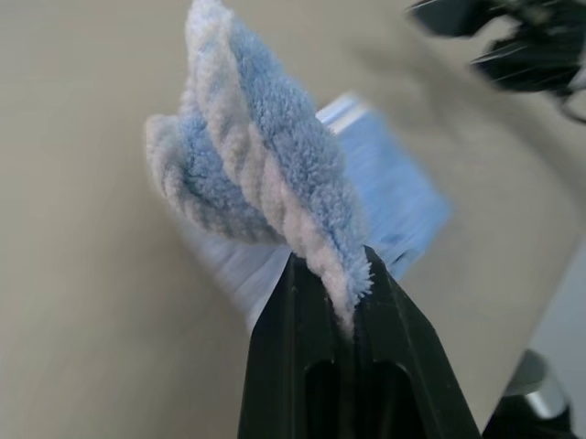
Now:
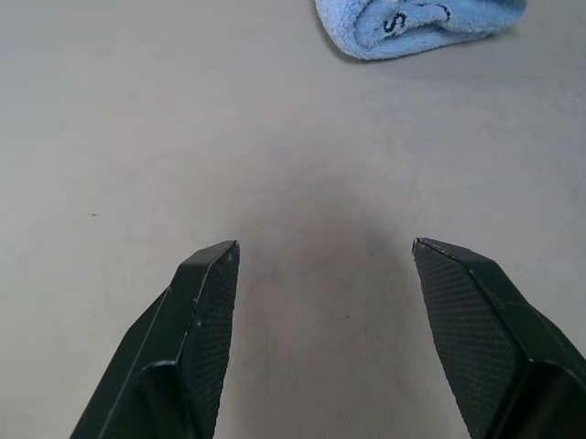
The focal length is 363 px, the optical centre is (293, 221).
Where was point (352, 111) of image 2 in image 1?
hidden
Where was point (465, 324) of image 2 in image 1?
on the gripper
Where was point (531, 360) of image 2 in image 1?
on the gripper
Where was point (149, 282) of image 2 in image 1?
out of view
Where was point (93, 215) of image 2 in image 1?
out of view
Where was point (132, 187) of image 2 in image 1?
out of view
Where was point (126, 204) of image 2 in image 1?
out of view
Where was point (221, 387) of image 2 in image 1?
on the gripper
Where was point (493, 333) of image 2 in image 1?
on the gripper
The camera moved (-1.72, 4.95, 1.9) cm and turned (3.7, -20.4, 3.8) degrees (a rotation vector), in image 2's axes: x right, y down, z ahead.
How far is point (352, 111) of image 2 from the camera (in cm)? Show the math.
Match in image 1: hidden, so can't triangulate
Depth ~ 20.5 cm
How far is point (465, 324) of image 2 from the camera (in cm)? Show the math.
Match in image 1: it moves with the camera, so can't triangulate
Depth ~ 7.4 cm
